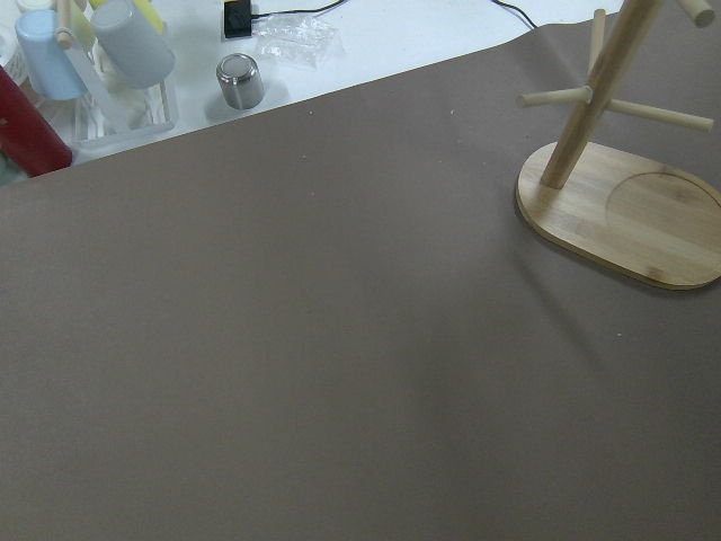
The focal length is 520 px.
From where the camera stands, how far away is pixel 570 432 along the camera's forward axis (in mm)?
444

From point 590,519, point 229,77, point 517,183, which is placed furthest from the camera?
point 229,77

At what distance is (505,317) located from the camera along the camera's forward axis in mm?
490

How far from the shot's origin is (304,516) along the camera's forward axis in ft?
1.38

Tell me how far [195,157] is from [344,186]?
17.1 centimetres

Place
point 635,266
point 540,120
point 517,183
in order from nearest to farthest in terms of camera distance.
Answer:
point 635,266 → point 517,183 → point 540,120

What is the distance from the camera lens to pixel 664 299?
0.49 meters

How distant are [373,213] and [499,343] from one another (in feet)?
0.59

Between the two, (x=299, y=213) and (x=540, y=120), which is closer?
(x=299, y=213)

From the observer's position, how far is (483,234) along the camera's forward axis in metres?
0.53

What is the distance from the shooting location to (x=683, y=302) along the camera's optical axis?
490 mm

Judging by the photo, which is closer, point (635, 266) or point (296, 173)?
point (635, 266)

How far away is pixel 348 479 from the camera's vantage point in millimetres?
433

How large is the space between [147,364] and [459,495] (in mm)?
297

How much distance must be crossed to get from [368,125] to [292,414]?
32.8 centimetres

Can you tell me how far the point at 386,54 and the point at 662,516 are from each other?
2.170 feet

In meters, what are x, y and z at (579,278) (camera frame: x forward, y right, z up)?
(0.504, 0.210, -0.005)

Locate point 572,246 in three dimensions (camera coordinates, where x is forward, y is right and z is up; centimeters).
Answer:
(51.1, 20.6, 2.7)

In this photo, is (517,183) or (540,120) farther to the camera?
(540,120)

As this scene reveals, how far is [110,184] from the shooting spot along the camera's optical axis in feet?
1.87

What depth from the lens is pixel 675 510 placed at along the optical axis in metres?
0.41

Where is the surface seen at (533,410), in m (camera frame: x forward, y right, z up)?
(0.452, 0.149, -0.118)

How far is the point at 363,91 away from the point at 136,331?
364 millimetres
